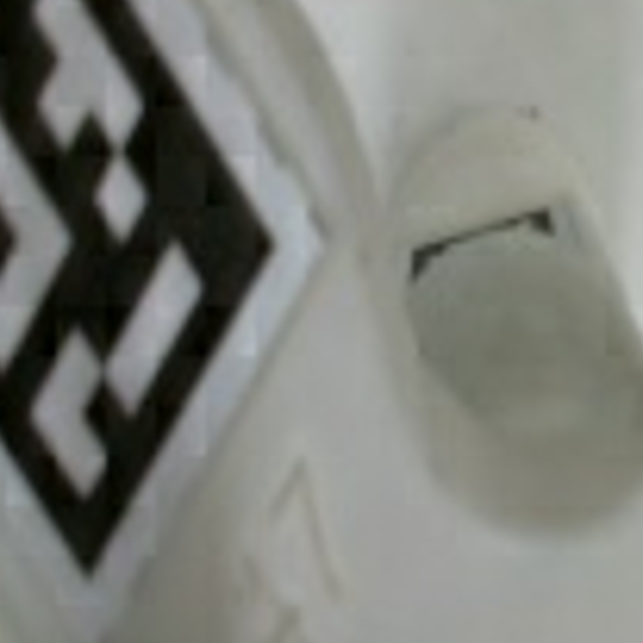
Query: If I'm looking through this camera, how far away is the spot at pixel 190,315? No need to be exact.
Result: 7 centimeters
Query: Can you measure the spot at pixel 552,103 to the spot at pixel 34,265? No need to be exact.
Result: 12 centimeters
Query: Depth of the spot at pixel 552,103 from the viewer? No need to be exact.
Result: 17 centimeters
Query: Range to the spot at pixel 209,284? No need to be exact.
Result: 6 centimeters
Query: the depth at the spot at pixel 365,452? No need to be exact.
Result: 7 centimeters
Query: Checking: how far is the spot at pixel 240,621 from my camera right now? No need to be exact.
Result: 7 centimeters
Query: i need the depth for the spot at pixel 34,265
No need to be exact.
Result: 7 centimeters
